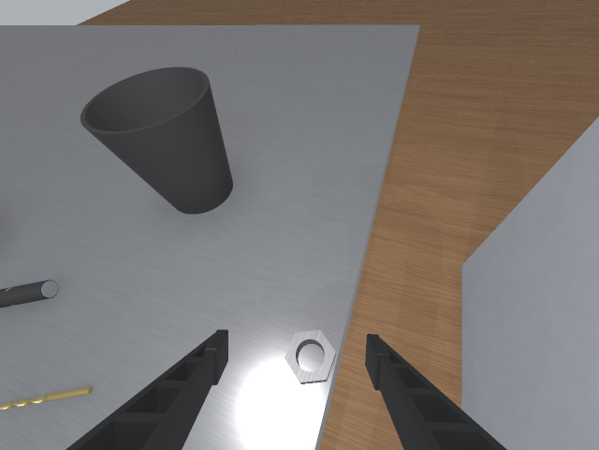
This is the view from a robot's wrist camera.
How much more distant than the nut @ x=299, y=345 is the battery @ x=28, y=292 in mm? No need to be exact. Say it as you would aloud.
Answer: Forty millimetres
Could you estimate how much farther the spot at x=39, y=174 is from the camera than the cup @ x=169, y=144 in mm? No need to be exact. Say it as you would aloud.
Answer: One hundred thirty-one millimetres
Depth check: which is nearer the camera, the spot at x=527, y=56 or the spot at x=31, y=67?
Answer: The spot at x=31, y=67
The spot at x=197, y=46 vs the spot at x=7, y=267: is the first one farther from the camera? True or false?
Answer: True
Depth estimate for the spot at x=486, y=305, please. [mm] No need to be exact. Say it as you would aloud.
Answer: Seven hundred eight millimetres
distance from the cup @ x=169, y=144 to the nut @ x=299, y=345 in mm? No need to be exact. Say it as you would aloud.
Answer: One hundred fifty-one millimetres
